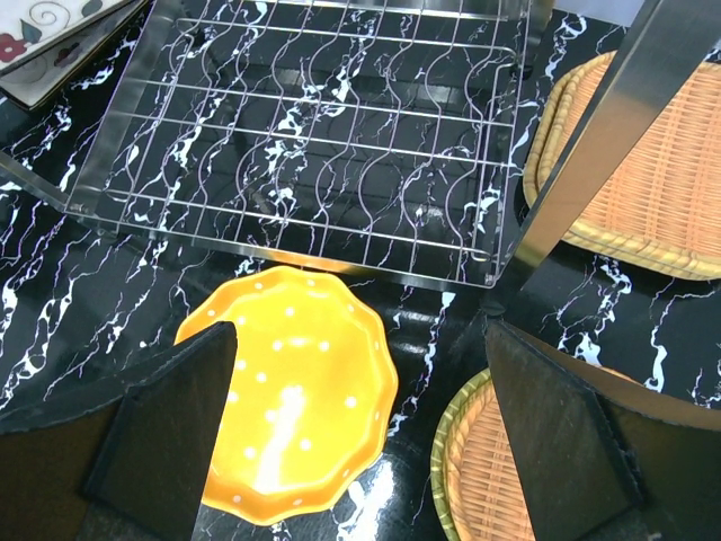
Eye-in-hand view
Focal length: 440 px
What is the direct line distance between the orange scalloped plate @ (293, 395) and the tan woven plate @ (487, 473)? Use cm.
16.0 centimetres
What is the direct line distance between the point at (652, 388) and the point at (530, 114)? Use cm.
27.7 centimetres
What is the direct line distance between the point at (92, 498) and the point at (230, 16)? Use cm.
58.3 centimetres
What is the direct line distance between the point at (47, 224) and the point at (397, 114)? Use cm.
38.6 centimetres
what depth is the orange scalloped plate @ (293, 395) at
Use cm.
Close to 35.6 centimetres.
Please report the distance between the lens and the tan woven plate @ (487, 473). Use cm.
Roughly 32.6 centimetres.
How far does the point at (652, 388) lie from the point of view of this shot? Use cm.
35.6 centimetres or so.
